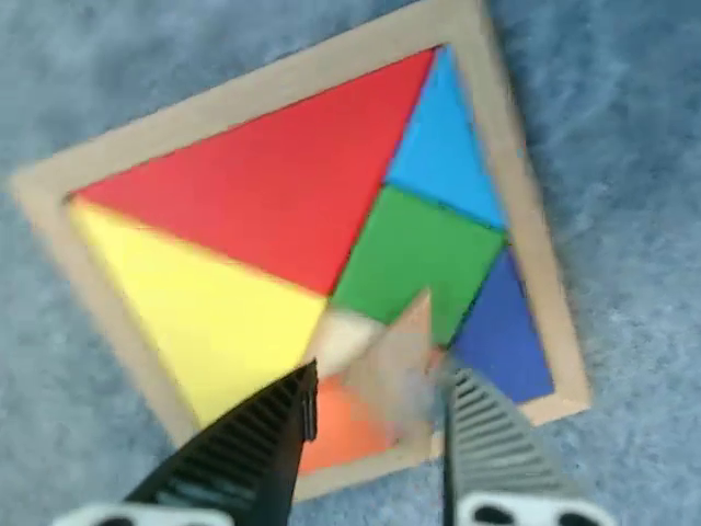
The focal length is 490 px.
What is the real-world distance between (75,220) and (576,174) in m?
0.128

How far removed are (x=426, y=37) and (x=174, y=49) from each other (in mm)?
58

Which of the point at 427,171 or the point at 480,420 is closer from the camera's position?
the point at 480,420

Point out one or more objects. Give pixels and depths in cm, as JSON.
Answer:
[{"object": "red triangle", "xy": [275, 186], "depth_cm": 12.0}]

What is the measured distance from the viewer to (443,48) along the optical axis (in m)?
0.108

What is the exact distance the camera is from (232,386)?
14.7 cm

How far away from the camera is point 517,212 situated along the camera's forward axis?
0.405 ft

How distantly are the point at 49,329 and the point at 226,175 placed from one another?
0.078 metres

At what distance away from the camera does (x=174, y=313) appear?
0.136 meters

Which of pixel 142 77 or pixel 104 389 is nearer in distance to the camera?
pixel 142 77

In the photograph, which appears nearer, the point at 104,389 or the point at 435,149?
the point at 435,149

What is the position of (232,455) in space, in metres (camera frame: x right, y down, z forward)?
(-0.021, 0.034, 0.088)

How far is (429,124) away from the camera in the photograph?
113mm

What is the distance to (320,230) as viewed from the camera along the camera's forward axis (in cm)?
12.4

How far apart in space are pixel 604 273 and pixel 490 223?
0.041 m

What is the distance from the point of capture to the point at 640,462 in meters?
0.170

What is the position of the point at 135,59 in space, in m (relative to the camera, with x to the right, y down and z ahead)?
(-0.050, -0.048, 0.116)

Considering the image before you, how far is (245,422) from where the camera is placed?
0.097 meters
